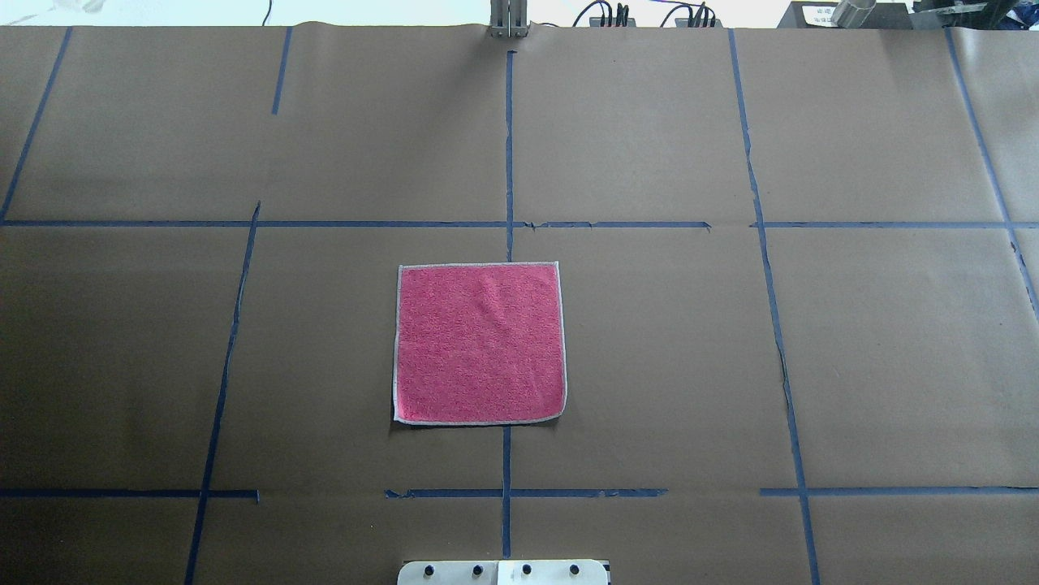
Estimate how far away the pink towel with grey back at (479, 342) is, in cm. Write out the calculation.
Opposite edges: (394, 345), (564, 340)
Actual span ≈ 24.7 cm
Span in the image = √((564 − 394)² + (345 − 340)²) = 170 px
Focal length ≈ 570 px
Distance = focal length × actual span / span in the image = 570 × 24.7 / 170 = 82.8 cm
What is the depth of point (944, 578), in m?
0.730
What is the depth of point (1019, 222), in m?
0.903
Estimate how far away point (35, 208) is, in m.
0.894
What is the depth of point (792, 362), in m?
0.823
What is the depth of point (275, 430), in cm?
78.3
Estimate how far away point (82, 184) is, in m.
0.911
